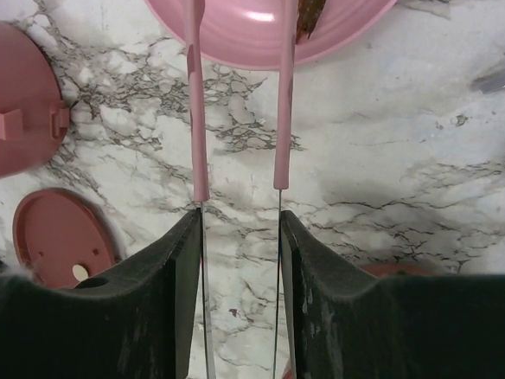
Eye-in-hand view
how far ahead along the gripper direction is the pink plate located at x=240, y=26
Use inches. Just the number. 6
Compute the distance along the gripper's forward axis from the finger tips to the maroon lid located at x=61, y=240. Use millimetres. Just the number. 98
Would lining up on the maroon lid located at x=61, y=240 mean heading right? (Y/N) N.
